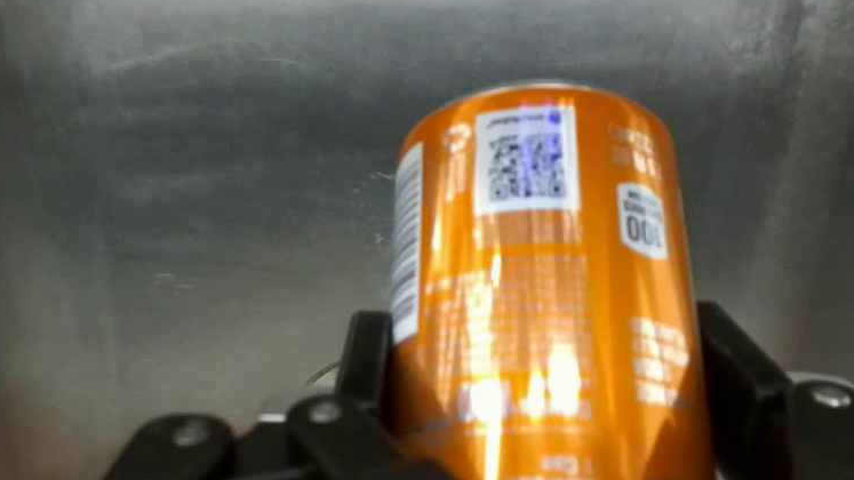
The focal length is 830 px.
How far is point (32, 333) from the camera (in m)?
0.367
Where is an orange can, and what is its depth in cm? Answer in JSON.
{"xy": [547, 372], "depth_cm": 12.9}
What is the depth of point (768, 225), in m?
0.353
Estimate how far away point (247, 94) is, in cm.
33.7
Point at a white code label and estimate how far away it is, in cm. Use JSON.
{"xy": [643, 217], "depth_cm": 14.5}
